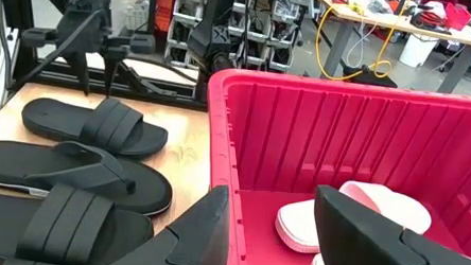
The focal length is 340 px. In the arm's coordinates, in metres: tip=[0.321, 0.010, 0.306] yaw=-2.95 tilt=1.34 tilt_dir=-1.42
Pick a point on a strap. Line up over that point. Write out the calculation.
Strap: at (58, 239)
Going straight down, the gripper lands: below the picture
Error right in the picture ~ -0.155 m
Error up in the picture ~ 0.162 m
Picture right, in the arm's axes = (cos(yaw), sin(yaw)) = (cos(-2.95), sin(-2.95)) = (-0.982, -0.190)
Picture up, in the arm's axes = (-sin(yaw), cos(yaw)) = (0.190, -0.982)
Move = error right * picture right + error up * picture up = -0.155 * (-0.982, -0.190) + 0.162 * (0.190, -0.982) = (0.183, -0.130) m
Goal = tip + move = (0.321, 0.010) + (0.183, -0.130) = (0.504, -0.120) m
Distance to move = sqrt(0.183**2 + (-0.130)**2) = 0.224 m
Lined up before the move (within 0.02 m)? 0.224 >= 0.02, so no
